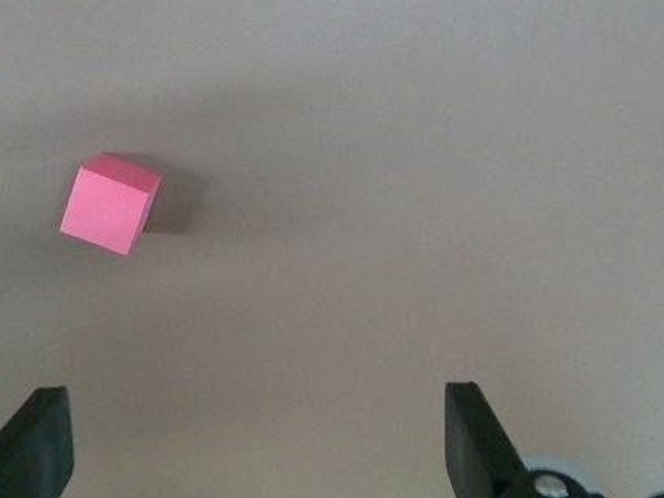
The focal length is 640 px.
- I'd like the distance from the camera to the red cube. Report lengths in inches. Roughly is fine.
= 20
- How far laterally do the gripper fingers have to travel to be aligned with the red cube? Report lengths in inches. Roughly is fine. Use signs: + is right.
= -6
